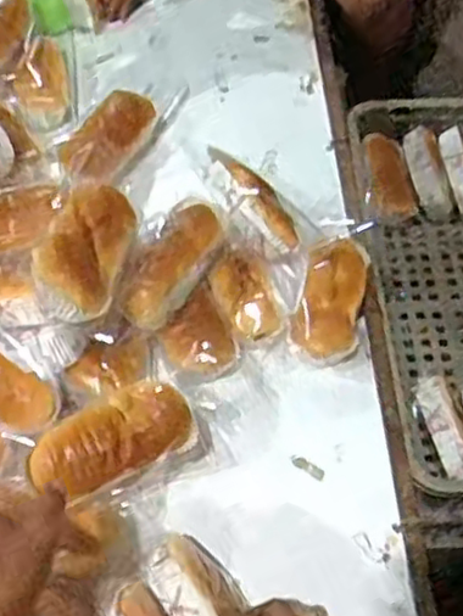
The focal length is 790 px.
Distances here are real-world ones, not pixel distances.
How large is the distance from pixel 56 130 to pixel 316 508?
0.525 m

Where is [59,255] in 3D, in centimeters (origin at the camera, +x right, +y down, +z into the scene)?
(-13.9, -4.1, 65.3)

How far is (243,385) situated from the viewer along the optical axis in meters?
0.750

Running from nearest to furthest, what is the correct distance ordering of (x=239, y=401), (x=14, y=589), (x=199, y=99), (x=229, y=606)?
(x=14, y=589)
(x=229, y=606)
(x=239, y=401)
(x=199, y=99)

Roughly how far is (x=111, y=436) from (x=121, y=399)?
36 mm

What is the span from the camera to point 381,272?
1069mm

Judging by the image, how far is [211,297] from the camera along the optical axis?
30.15 inches

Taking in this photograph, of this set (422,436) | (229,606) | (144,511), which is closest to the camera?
(229,606)

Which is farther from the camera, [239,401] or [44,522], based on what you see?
[239,401]

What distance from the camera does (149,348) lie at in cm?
74.0

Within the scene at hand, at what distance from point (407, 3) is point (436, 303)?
1.788 ft

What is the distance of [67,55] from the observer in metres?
1.042

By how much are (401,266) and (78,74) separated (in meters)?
0.479

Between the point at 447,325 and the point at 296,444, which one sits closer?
the point at 296,444

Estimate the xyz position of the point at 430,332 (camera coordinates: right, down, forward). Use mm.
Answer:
(261, 34, 1029)

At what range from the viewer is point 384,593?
0.647m

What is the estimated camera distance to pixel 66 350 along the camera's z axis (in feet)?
2.248

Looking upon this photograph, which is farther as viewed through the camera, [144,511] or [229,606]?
[144,511]

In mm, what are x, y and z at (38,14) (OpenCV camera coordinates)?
(-243, -366, 1062)

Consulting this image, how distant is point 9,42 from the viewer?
3.278 feet

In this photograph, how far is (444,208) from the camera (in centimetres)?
111.2

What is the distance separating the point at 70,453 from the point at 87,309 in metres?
0.117

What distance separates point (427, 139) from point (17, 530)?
33.44 inches
